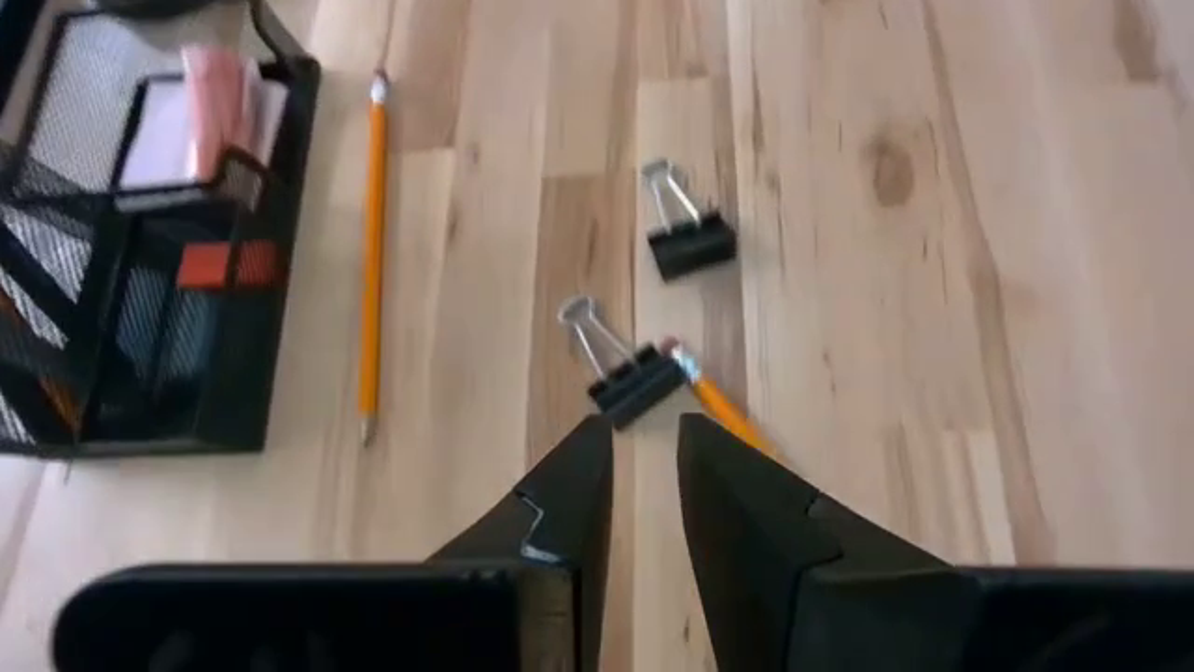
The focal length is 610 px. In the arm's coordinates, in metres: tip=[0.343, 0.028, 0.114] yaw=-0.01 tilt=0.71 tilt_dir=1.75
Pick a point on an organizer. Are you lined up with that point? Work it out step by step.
Organizer: pixel (138, 351)
Spot straight below the gripper: (682, 506)
Error right in the image: about -0.243 m
Error up in the image: about 0.069 m
Image right, in the arm's axes = (cos(yaw), sin(yaw)) = (cos(-0.01), sin(-0.01)) = (1.000, -0.010)
Image up, in the arm's axes = (-sin(yaw), cos(yaw)) = (0.010, 1.000)
Move = error right * image right + error up * image up = -0.243 * (1.000, -0.010) + 0.069 * (0.010, 1.000) = (-0.242, 0.071) m
New position = tip + move = (0.343, 0.028) + (-0.242, 0.071) = (0.101, 0.099) m
Length of the move = sqrt((-0.242)^2 + 0.071^2) = 0.252 m
Lined up (within 0.02 m)? 0.252 >= 0.02, so no
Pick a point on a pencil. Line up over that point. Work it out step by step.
Pencil: pixel (379, 92)
Spot straight below the gripper: (682, 506)
Error right in the image: about -0.142 m
Error up in the image: about 0.201 m
Image right, in the arm's axes = (cos(yaw), sin(yaw)) = (cos(-0.01), sin(-0.01)) = (1.000, -0.010)
Image up, in the arm's axes = (-sin(yaw), cos(yaw)) = (0.010, 1.000)
Move = error right * image right + error up * image up = -0.142 * (1.000, -0.010) + 0.201 * (0.010, 1.000) = (-0.140, 0.202) m
New position = tip + move = (0.343, 0.028) + (-0.140, 0.202) = (0.203, 0.230) m
Length of the move = sqrt((-0.140)^2 + 0.202^2) = 0.246 m
Lined up before moving (within 0.02 m)? 0.246 >= 0.02, so no
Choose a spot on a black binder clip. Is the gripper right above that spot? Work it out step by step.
Black binder clip: pixel (694, 241)
Spot straight below the gripper: (682, 506)
Error right in the image: about 0.010 m
Error up in the image: about 0.103 m
Image right, in the arm's axes = (cos(yaw), sin(yaw)) = (cos(-0.01), sin(-0.01)) = (1.000, -0.010)
Image up, in the arm's axes = (-sin(yaw), cos(yaw)) = (0.010, 1.000)
Move = error right * image right + error up * image up = 0.010 * (1.000, -0.010) + 0.103 * (0.010, 1.000) = (0.011, 0.103) m
New position = tip + move = (0.343, 0.028) + (0.011, 0.103) = (0.354, 0.131) m
Length of the move = sqrt(0.011^2 + 0.103^2) = 0.104 m
Lined up (within 0.02 m)? 0.104 >= 0.02, so no
